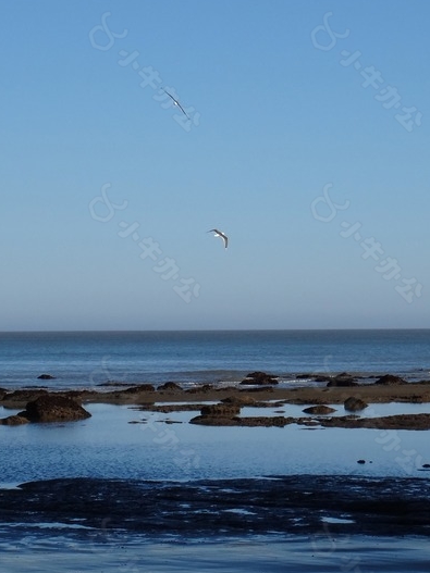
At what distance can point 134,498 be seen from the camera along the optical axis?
28.7 metres

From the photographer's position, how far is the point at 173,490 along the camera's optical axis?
29.8m

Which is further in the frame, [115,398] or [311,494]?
[115,398]

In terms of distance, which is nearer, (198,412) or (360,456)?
(360,456)

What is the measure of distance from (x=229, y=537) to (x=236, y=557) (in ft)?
7.41

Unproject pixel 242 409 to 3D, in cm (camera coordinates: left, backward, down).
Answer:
(-146, -6258, 654)

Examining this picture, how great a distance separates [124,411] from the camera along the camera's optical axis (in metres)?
63.6

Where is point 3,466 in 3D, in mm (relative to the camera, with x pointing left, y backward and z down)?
(6670, -37595, 5701)

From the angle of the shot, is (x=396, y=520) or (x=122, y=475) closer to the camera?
(x=396, y=520)

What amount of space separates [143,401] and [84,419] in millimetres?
12570

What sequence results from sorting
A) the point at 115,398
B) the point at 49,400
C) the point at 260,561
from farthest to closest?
1. the point at 115,398
2. the point at 49,400
3. the point at 260,561

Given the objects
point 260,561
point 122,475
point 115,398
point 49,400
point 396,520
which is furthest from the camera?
point 115,398

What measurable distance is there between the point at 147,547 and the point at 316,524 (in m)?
4.05

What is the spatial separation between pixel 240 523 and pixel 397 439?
21.4 meters

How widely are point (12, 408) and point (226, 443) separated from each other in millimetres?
24697

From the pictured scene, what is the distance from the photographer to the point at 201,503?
27619 mm

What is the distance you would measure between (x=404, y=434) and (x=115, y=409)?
22.6 meters

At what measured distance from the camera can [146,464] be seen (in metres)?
37.6

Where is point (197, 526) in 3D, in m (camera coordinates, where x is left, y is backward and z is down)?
(0.35, -24.43, 4.95)

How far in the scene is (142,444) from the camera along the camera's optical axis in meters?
44.6

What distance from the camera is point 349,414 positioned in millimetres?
57877

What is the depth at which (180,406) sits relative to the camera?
6597 cm

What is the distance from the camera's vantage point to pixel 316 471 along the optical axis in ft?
115
